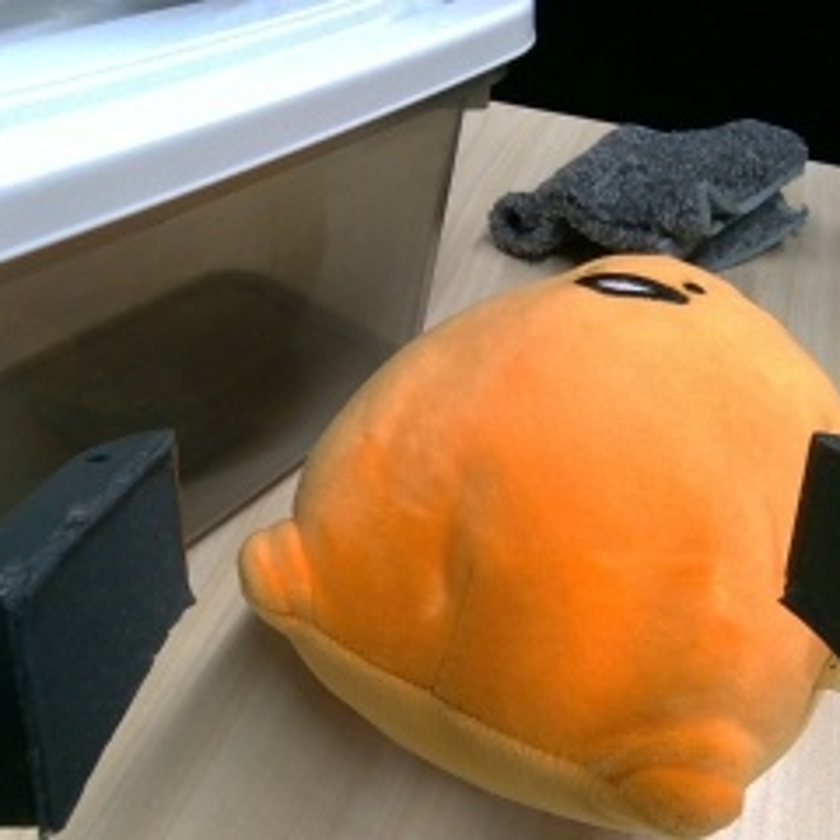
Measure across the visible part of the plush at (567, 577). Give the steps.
Real span: about 12.3 cm
Edges: (426, 758), (771, 318)
Apparent span = sqrt((771 - 426)^2 + (758 - 318)^2) = 559 px
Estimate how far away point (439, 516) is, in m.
0.145
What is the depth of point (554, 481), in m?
0.139
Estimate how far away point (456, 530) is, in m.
0.142
